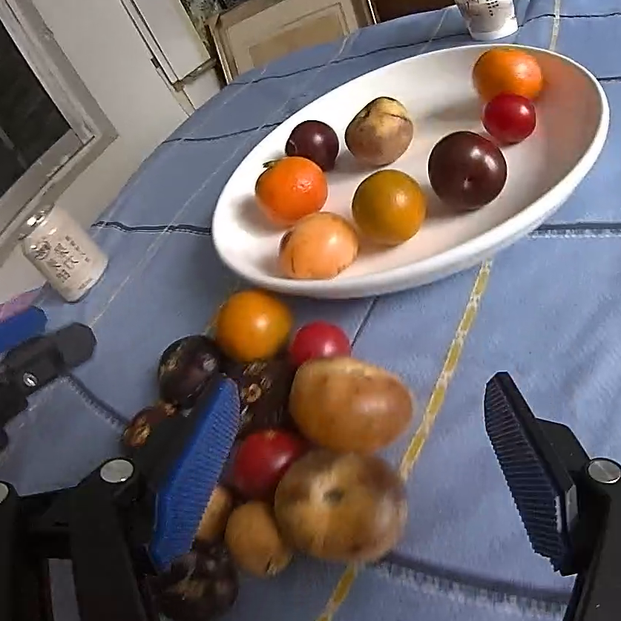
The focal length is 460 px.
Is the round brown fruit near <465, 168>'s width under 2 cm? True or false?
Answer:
false
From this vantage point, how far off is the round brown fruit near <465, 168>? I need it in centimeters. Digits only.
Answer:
21.5
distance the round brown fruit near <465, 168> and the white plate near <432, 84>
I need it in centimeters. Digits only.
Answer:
16.9
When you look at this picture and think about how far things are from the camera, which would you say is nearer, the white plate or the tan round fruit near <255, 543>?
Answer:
tan round fruit
